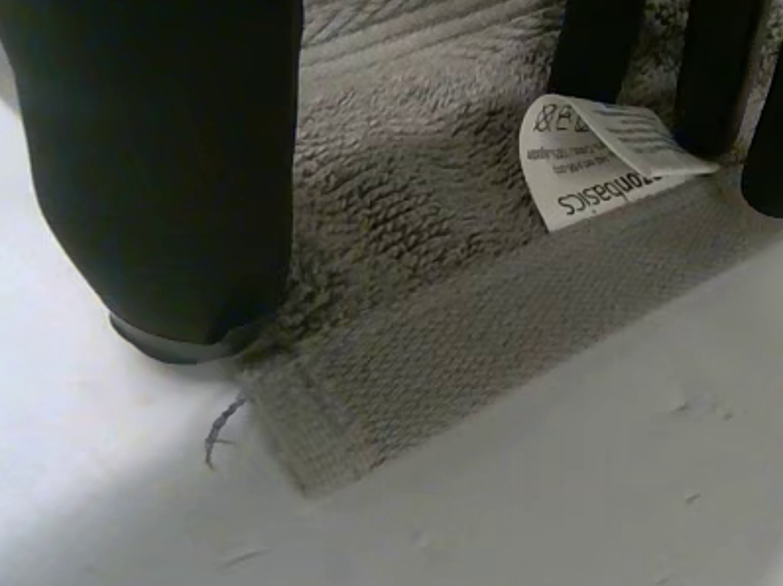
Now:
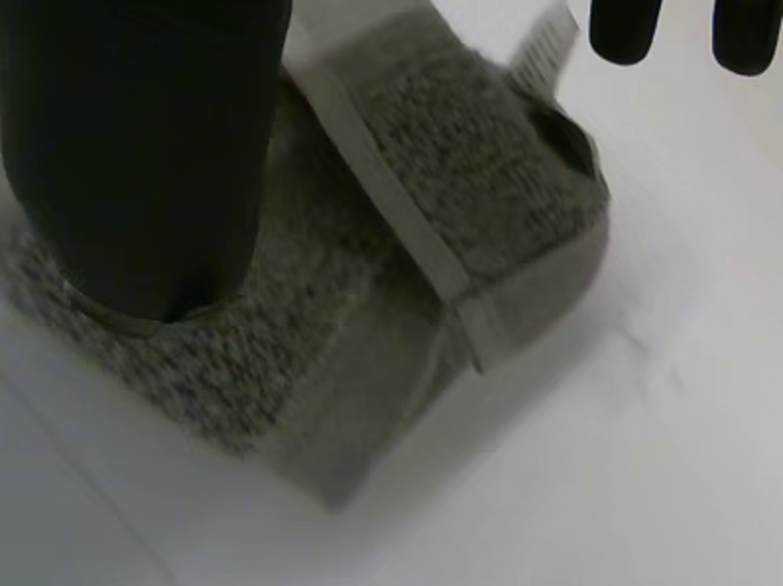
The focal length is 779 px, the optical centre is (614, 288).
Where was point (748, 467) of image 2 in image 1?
out of view
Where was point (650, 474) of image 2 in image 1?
out of view
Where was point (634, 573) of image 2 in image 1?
out of view
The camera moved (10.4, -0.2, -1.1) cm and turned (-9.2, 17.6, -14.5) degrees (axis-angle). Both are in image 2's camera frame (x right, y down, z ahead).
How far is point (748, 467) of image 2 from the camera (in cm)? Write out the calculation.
Match in image 1: out of view, so can't triangulate
Depth by eye: about 28.1 cm
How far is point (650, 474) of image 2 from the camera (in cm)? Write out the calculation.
Match in image 1: out of view, so can't triangulate
Depth by eye: about 24.7 cm
